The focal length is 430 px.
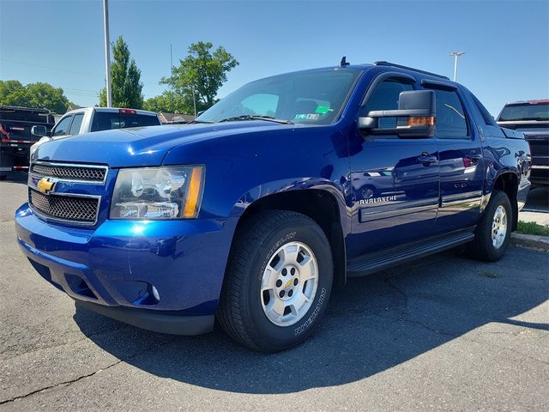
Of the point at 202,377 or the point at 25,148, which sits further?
the point at 25,148

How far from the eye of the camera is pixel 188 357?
8.70 feet

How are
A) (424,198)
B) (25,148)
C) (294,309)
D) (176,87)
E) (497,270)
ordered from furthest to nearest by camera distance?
(176,87), (25,148), (497,270), (424,198), (294,309)

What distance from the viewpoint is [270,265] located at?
2.67m

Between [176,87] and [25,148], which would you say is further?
[176,87]

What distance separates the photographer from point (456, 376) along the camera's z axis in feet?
8.20

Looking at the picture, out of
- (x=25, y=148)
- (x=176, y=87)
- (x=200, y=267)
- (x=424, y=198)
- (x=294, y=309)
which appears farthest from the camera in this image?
(x=176, y=87)

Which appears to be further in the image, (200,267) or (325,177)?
(325,177)

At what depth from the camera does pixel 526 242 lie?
584cm

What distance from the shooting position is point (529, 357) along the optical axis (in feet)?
9.07

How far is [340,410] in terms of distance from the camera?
7.04 ft

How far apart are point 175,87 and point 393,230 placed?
62419 millimetres

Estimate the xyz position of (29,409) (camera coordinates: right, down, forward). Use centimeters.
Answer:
(-118, 98, 209)

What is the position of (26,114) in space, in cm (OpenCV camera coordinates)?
(-811, -298, 1414)

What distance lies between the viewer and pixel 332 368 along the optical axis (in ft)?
8.34

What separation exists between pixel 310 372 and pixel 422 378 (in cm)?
63

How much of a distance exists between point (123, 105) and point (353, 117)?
115 ft

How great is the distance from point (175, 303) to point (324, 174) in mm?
1227

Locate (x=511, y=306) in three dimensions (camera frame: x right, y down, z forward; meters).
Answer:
(2.00, 0.85, 3.66)

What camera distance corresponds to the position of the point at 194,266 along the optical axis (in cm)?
224

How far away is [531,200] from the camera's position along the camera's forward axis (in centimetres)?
1023

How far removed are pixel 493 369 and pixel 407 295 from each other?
1255 millimetres

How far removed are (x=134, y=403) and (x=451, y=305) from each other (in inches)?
103
